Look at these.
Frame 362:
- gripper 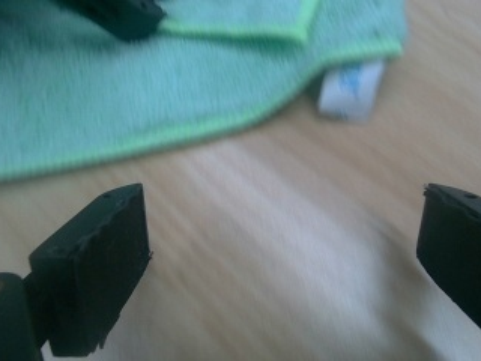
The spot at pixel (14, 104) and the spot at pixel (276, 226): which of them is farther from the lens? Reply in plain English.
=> The spot at pixel (14, 104) is further.
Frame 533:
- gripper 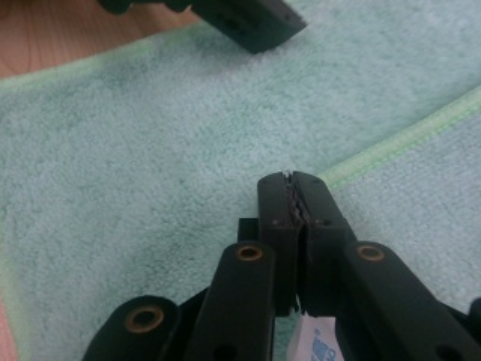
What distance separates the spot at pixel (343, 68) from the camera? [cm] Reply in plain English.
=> 14.1 cm.
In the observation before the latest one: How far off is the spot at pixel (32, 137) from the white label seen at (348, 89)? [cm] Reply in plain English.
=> Close to 12.9 cm.
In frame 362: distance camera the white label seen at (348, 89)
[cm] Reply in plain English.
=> The white label seen at (348, 89) sits about 13.1 cm away.
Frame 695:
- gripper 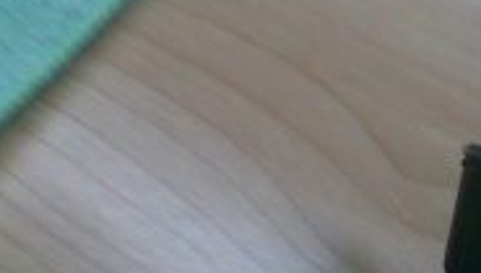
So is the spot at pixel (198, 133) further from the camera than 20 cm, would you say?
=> no
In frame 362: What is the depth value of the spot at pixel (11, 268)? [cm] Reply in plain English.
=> The spot at pixel (11, 268) sits about 11.7 cm away.
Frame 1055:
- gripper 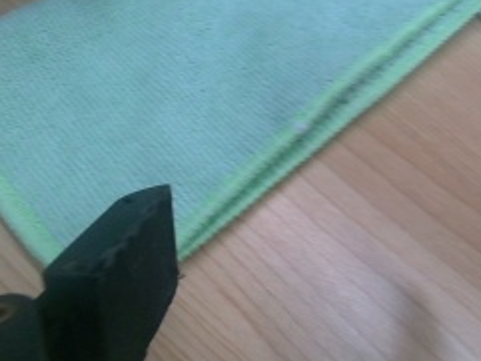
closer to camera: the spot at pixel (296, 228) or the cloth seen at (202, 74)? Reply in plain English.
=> The spot at pixel (296, 228) is in front.
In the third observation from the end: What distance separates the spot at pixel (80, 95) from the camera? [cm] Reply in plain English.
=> Depth: 14.7 cm.
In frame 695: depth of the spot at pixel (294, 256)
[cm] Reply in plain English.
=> The spot at pixel (294, 256) sits about 12.0 cm away.
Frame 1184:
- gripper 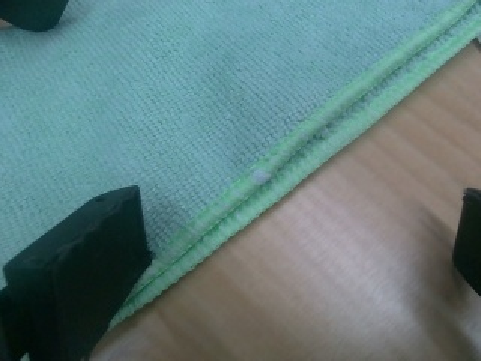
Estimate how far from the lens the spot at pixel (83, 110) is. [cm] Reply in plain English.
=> It's 10.9 cm away.
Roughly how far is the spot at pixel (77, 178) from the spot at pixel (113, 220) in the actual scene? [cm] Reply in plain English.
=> They're about 3.6 cm apart.
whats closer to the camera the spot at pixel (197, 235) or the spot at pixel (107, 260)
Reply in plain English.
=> Pretty sure it's the spot at pixel (107, 260).
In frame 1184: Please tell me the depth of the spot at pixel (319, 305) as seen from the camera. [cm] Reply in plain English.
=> I'd say 9.1 cm.
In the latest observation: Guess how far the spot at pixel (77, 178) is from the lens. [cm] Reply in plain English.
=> 10.1 cm, roughly.
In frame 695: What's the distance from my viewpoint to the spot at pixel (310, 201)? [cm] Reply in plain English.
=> Roughly 12.6 cm from the viewpoint.
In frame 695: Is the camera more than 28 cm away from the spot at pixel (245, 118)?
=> no
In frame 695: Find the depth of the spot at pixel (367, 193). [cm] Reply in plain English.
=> Maybe 12.9 cm.
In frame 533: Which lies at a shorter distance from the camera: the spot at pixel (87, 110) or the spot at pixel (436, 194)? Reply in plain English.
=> Closer: the spot at pixel (436, 194)
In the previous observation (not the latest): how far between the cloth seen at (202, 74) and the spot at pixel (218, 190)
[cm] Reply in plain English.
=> About 5.2 cm, straight-line.
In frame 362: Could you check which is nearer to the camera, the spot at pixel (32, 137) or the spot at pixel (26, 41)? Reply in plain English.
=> The spot at pixel (32, 137) is the nearer one.
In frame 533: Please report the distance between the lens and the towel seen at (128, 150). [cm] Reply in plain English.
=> Close to 13.6 cm.
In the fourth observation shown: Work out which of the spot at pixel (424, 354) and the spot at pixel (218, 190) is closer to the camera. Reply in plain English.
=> The spot at pixel (424, 354).
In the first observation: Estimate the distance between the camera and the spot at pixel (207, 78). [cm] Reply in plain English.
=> Somewhere near 14.0 cm.
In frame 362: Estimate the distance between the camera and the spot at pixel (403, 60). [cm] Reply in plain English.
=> Around 14.3 cm.
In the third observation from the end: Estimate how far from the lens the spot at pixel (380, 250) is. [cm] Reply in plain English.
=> Looks like 12.4 cm.
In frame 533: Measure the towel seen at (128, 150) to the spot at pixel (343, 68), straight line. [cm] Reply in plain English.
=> It's about 9.8 cm.
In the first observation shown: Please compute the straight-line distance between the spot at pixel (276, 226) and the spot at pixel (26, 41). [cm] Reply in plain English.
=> Best guess: 14.6 cm.
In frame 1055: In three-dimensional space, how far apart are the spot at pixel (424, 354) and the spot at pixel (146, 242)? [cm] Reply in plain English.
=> I get 8.6 cm.
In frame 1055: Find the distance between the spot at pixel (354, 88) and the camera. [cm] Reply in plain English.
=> Looks like 16.0 cm.
